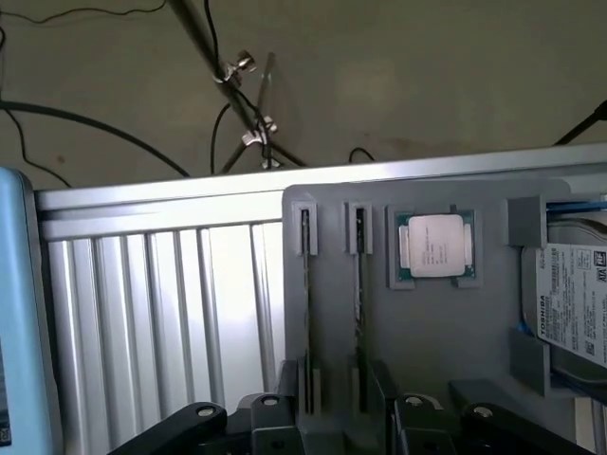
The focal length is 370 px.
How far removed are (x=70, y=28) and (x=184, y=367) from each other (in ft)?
4.225

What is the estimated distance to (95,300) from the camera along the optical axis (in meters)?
0.276

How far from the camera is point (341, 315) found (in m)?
0.265

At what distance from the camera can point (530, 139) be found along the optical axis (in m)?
1.116

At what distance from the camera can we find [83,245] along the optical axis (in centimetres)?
27.6

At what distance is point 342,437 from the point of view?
0.855ft

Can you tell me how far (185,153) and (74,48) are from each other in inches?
18.87

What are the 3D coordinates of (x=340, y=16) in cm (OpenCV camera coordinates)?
(11.7, -65.8, 113.1)

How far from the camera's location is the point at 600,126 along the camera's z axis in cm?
108.4

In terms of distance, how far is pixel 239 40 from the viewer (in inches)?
44.38

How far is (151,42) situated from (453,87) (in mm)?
933

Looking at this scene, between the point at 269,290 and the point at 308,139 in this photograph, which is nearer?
the point at 269,290

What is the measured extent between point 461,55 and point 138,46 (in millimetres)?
986

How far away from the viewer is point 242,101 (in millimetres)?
545

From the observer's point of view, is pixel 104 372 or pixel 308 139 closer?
pixel 104 372

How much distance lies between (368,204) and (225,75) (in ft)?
0.981

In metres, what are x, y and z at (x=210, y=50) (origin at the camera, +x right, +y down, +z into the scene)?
(-0.094, -0.184, 0.376)

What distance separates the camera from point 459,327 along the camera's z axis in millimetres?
266

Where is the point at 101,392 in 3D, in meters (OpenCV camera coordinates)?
(-0.150, 0.120, 0.275)

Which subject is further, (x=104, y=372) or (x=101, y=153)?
(x=101, y=153)

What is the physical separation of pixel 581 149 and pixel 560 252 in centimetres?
10.8
